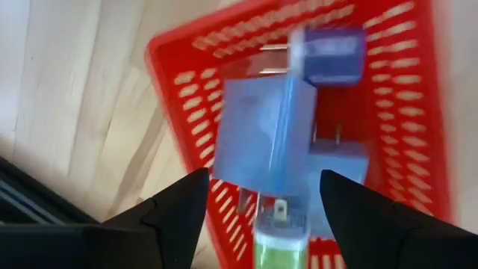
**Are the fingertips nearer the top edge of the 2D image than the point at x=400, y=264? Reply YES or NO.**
YES

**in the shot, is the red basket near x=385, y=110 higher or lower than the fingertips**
higher

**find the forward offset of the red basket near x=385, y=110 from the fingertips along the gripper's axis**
2.8 centimetres

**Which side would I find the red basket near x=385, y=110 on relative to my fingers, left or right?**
right

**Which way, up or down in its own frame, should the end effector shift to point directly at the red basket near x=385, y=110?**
up

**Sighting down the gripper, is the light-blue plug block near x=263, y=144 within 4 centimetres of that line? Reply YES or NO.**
YES

